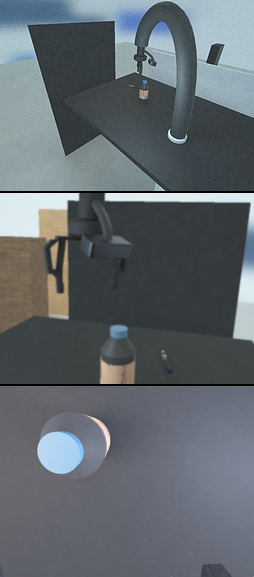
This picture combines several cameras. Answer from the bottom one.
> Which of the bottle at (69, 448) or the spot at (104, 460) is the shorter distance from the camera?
Pretty sure it's the bottle at (69, 448).
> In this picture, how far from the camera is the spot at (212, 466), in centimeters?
Around 27.6 cm.
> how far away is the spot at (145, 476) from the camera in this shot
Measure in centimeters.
I'd say 27.6 cm.
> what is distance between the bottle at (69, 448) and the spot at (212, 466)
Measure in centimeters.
It comes to 23.0 cm.
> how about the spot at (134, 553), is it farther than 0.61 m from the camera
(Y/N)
N
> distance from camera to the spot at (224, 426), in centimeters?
About 25.8 cm.
